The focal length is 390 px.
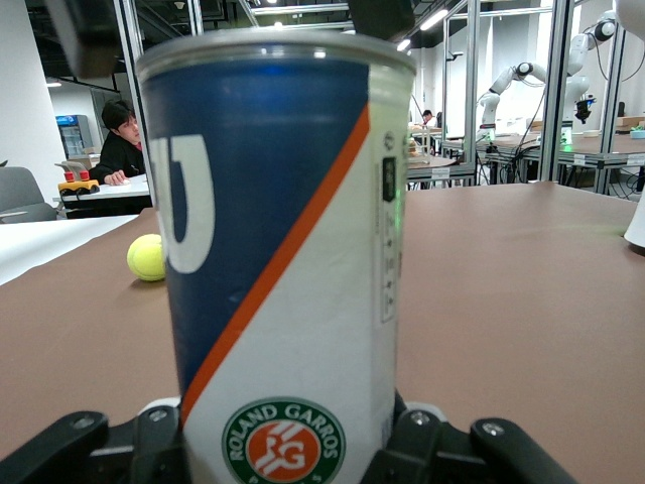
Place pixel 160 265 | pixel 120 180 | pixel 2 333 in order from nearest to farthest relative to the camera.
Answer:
pixel 2 333 < pixel 160 265 < pixel 120 180

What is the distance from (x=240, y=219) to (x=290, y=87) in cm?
2.9

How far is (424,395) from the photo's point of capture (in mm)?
289

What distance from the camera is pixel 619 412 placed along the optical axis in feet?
0.85

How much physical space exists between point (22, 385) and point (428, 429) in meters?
0.38

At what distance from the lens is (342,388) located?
0.09m

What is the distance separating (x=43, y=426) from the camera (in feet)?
0.93

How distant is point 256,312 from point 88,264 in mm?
697

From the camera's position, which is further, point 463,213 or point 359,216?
point 463,213

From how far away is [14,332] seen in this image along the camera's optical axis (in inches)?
17.17

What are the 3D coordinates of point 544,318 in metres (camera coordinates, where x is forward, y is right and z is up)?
(0.388, 0.219, -0.072)

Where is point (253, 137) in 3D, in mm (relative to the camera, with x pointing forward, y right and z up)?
(80, -15, 22)

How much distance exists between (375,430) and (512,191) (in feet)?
3.58

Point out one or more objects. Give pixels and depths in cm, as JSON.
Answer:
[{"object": "blue-and-white tennis ball can", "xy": [283, 251], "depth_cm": 8.6}]

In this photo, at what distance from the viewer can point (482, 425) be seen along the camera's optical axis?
0.11 metres

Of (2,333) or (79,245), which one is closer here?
(2,333)

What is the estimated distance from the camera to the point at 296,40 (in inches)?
2.96

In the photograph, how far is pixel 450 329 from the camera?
1.250ft
